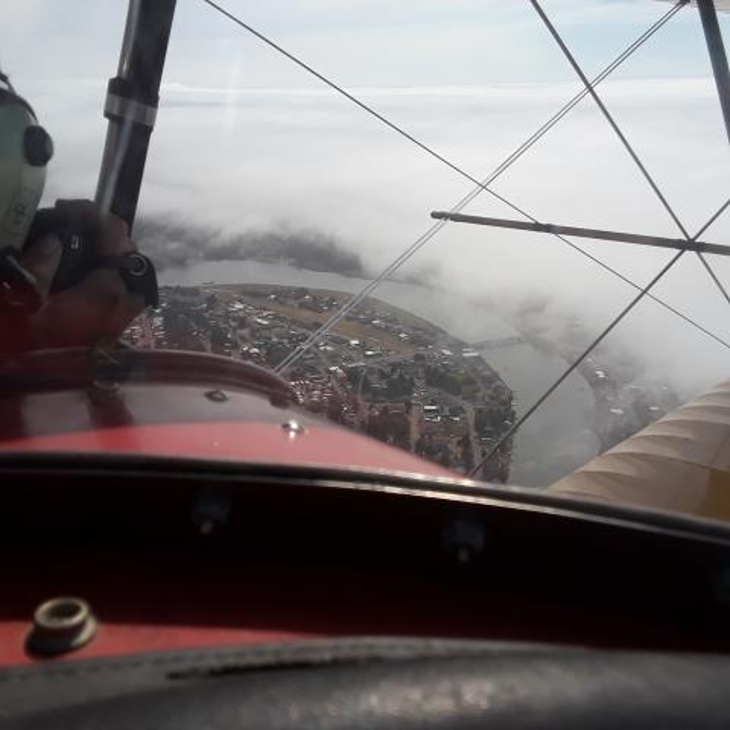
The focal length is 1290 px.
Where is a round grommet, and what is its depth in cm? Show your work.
Location: (61, 627)
Edge pixels: (26, 645), (90, 610)
Apparent size = sqrt((90 - 26)^2 + (645 - 610)^2) = 73 px
Real size: about 3.0 cm
Depth = focal length * real size / apparent size = 1290 * 3.0 / 73 = 53.0 cm
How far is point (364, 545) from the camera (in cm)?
57.0
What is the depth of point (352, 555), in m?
0.572
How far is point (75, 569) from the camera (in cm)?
56.0
